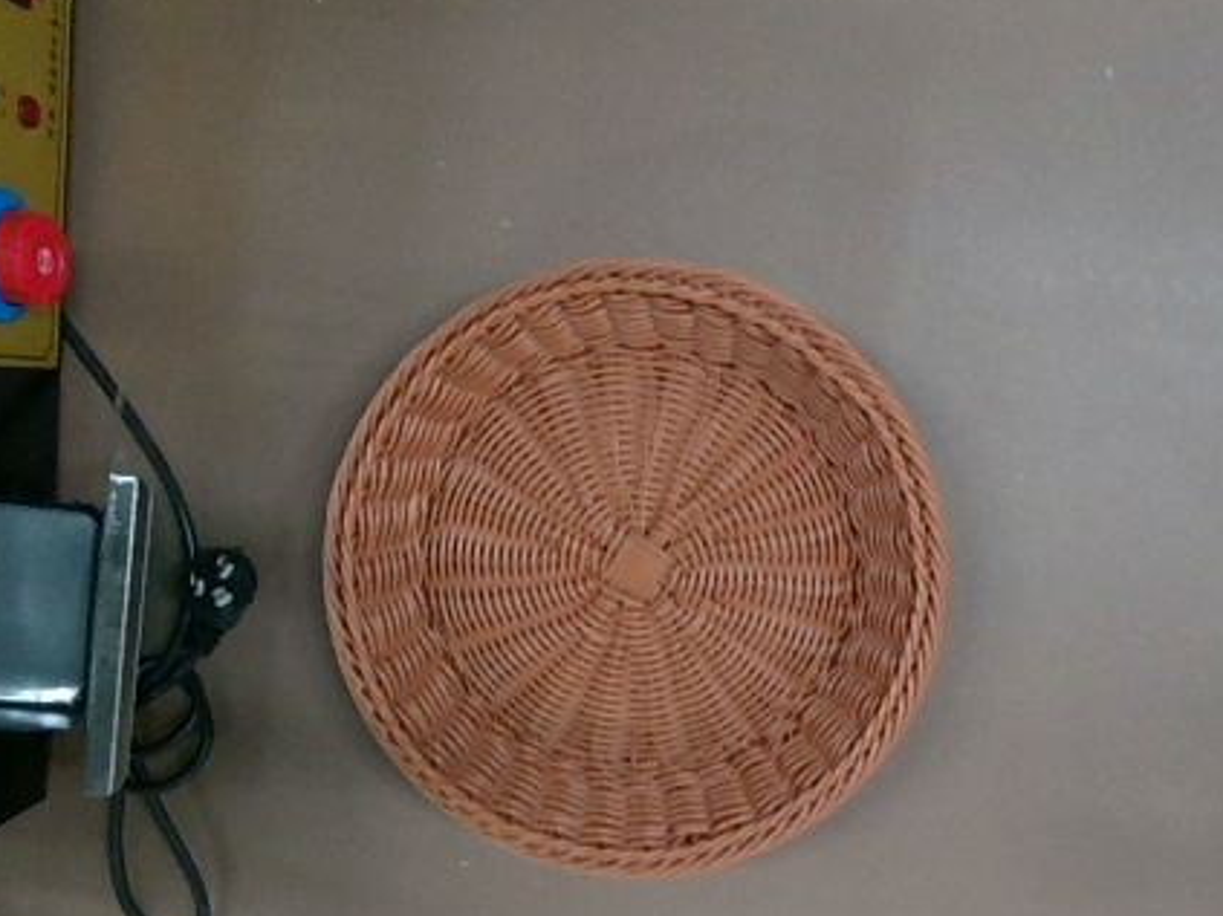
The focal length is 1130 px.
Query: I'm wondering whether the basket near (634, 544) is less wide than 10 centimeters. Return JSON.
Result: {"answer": false}
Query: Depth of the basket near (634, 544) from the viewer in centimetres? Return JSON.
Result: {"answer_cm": 55.9}
